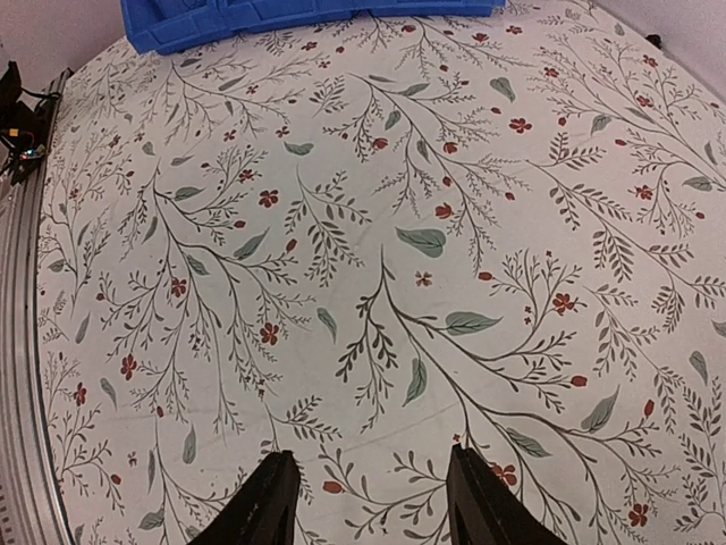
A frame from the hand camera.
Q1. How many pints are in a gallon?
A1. There are 8 pints in a gallon.

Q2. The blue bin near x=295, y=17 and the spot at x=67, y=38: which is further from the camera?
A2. The spot at x=67, y=38

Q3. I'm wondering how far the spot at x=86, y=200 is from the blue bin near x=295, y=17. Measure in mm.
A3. 299 millimetres

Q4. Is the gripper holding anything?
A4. No, it's empty.

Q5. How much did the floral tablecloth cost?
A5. Can't tell from the photo.

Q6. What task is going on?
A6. Unclear; an empty gripper is over a floral-patterned surface.

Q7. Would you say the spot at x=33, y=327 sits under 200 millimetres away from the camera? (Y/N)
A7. N

